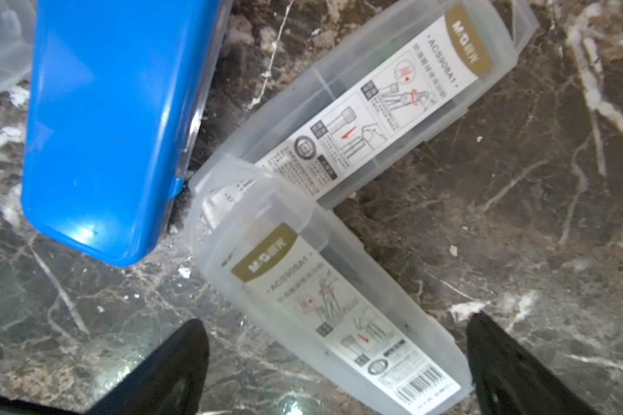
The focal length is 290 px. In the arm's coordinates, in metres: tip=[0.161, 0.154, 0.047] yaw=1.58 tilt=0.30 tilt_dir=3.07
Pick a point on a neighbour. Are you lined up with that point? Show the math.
Neighbour: pixel (371, 99)
Going straight down, the gripper lands at: (337, 315)
Error right in the image ~ 0.013 m
Error up in the image ~ 0.071 m
Image right, in the arm's axes = (cos(yaw), sin(yaw)) = (cos(1.58), sin(1.58)) = (-0.009, 1.000)
Image up, in the arm's axes = (-sin(yaw), cos(yaw)) = (-1.000, -0.009)
Move = error right * image right + error up * image up = 0.013 * (-0.009, 1.000) + 0.071 * (-1.000, -0.009) = (-0.071, 0.012) m
Target = tip + move = (0.161, 0.154) + (-0.071, 0.012) = (0.090, 0.166) m
Length of the move = sqrt((-0.071)**2 + 0.012**2) = 0.072 m
Lined up (within 0.02 m)? 0.072 >= 0.02, so no
